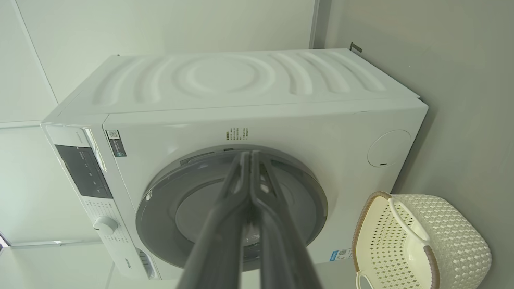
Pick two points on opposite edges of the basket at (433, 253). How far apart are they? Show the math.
Real size ≈ 29.1 cm
Opposite edges: (353, 253), (490, 253)
Size in the image = 490 − 353 = 137 px
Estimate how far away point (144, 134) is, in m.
0.50
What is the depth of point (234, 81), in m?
0.58
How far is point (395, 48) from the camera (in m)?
0.65
